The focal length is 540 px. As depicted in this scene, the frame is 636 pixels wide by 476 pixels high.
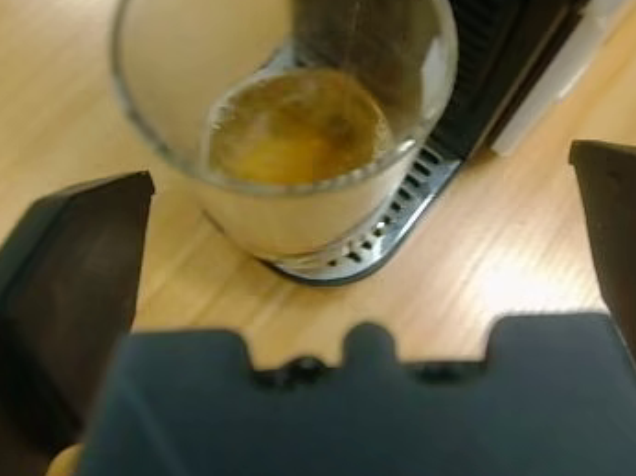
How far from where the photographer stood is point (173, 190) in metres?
0.218

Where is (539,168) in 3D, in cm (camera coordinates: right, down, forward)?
(9.3, -2.9, 22.3)

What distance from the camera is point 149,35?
0.122 m

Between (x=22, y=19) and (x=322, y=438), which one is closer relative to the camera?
(x=322, y=438)

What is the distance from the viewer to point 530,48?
5.05 inches

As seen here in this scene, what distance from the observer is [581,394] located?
49 mm

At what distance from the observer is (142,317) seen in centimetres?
20.4

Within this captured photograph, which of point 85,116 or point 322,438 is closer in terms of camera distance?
point 322,438

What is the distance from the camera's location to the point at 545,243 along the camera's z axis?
0.214 metres

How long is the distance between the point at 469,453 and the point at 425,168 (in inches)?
6.18

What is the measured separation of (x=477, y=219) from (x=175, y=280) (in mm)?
120

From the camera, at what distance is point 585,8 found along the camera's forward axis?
0.113m

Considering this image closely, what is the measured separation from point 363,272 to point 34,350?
0.123 meters

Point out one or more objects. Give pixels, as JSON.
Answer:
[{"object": "coffee", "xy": [296, 129]}, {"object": "tumbler", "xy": [283, 78]}]

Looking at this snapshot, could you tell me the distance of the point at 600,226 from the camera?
10.5 cm

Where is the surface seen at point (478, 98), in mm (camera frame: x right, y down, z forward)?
(48, -42, 158)

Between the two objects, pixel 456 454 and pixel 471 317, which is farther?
pixel 471 317

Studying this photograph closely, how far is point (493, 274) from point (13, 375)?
17.1 centimetres
